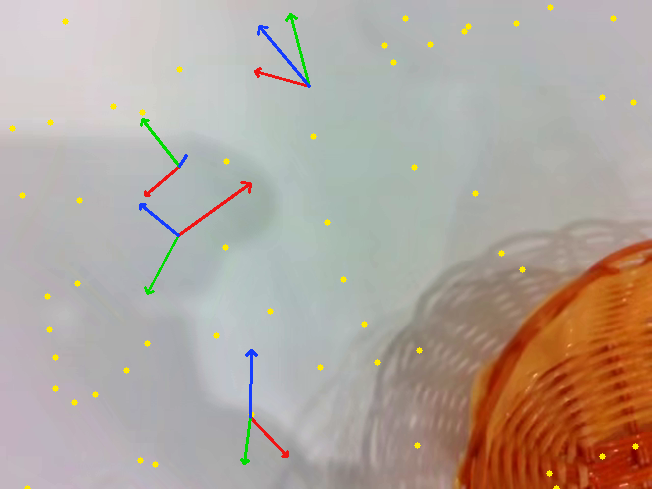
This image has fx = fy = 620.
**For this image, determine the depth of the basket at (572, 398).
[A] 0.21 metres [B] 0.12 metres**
[A] 0.21 metres

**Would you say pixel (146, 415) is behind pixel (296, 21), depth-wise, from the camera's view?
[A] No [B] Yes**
[A] No

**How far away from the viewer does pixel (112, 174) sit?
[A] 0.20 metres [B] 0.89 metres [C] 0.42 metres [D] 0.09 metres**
[A] 0.20 metres

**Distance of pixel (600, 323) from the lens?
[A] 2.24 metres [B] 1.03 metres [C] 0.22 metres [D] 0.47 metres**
[C] 0.22 metres

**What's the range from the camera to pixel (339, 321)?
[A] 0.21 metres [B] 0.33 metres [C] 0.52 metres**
[A] 0.21 metres

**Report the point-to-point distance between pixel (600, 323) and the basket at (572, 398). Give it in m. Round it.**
0.03 metres.

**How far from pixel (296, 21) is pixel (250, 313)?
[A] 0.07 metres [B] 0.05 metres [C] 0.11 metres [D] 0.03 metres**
[C] 0.11 metres

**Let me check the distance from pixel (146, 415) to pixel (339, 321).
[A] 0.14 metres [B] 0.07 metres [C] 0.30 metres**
[B] 0.07 metres

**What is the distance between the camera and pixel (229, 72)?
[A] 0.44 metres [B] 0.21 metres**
[B] 0.21 metres

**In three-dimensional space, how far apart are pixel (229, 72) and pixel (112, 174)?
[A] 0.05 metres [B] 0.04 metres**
[A] 0.05 metres

